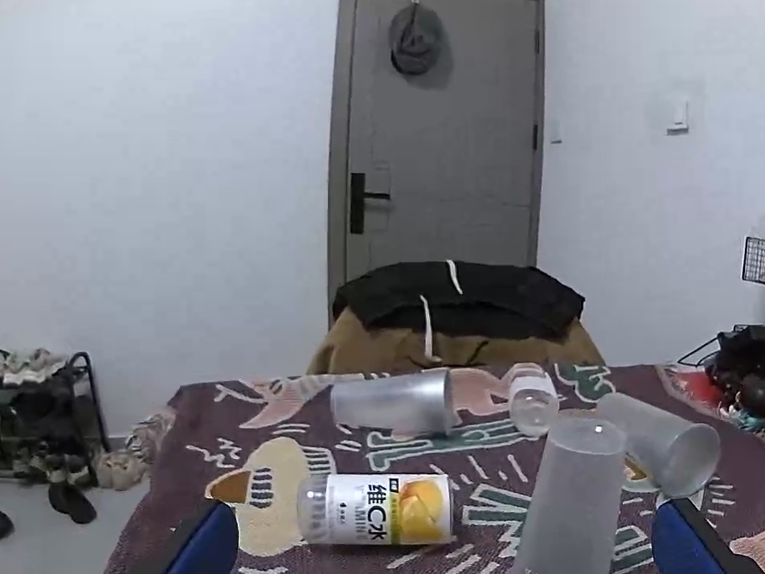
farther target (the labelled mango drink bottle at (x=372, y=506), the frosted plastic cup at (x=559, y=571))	the labelled mango drink bottle
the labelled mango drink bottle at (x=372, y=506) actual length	0.128 m
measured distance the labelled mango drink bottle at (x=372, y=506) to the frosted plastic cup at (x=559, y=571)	0.159 m
